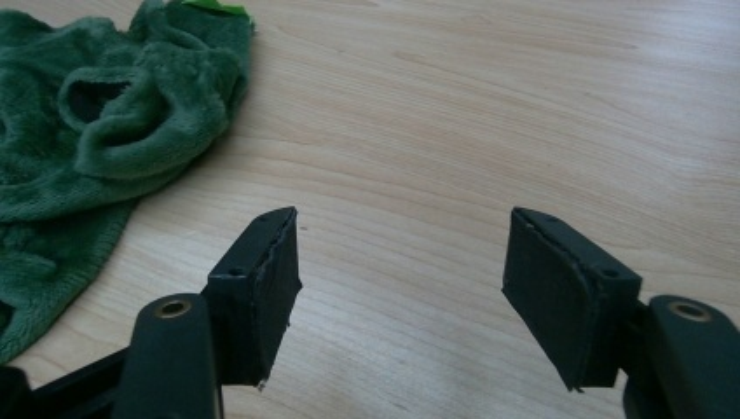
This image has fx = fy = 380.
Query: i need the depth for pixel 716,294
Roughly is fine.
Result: Roughly 6 in
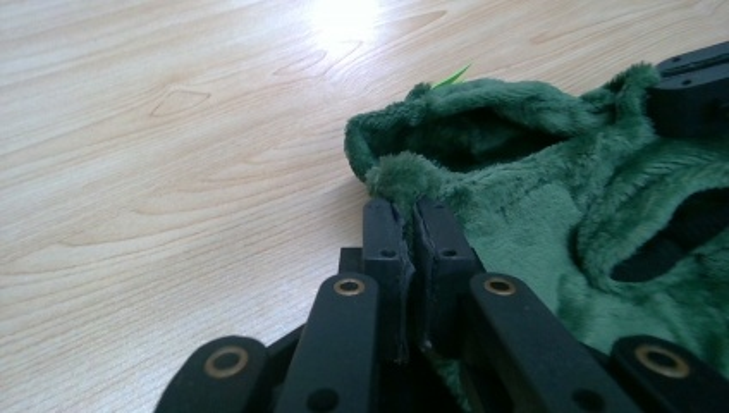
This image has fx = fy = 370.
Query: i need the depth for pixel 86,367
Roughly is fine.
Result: Roughly 5 in
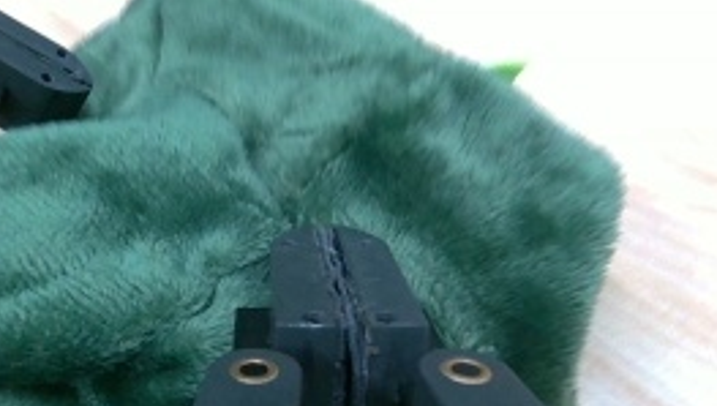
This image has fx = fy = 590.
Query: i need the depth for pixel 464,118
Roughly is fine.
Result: Roughly 5 in
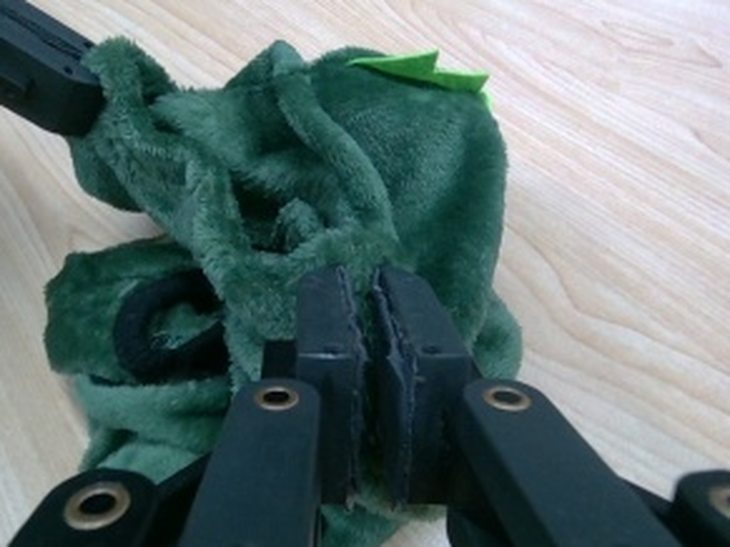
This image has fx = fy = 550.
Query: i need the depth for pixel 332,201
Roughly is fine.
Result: Roughly 5 in
